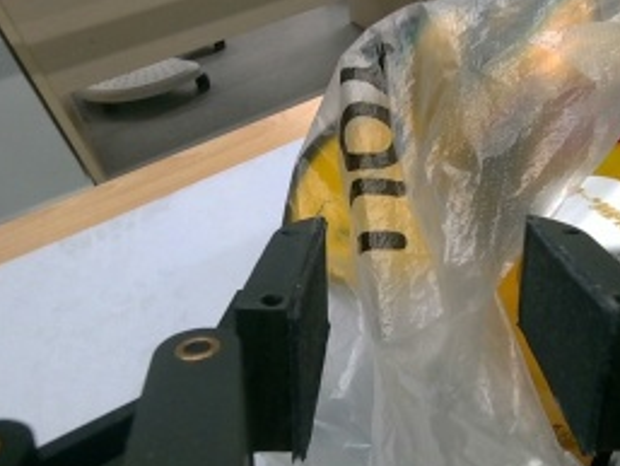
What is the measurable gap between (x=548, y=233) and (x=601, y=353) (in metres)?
0.027

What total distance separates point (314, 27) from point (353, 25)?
164mm

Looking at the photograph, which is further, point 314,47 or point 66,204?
point 314,47

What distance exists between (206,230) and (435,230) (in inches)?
12.10

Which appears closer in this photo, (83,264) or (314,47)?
(83,264)

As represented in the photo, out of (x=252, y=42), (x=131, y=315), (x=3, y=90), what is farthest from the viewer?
(x=252, y=42)

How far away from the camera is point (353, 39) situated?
203.9cm

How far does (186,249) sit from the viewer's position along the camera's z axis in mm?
402

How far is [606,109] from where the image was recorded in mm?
137

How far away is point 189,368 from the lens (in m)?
0.064

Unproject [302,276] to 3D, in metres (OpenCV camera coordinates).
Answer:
(-0.001, 0.007, 0.082)

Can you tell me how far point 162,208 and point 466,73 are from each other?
336mm

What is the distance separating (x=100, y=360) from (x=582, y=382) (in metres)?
0.321

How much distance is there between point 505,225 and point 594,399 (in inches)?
2.35

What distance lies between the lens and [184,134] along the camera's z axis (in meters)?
1.733

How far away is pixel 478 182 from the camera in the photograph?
0.133 meters

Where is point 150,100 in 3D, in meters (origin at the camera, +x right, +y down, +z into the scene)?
(-0.557, -0.471, 1.930)

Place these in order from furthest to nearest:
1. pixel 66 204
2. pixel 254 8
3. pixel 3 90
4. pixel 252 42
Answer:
1. pixel 252 42
2. pixel 254 8
3. pixel 3 90
4. pixel 66 204

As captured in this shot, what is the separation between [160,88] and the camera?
1820 millimetres

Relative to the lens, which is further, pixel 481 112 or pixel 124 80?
pixel 124 80

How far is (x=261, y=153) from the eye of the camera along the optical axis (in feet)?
1.652

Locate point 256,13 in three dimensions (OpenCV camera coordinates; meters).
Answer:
(-0.140, -0.598, 1.445)

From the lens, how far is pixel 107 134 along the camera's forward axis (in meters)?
1.818
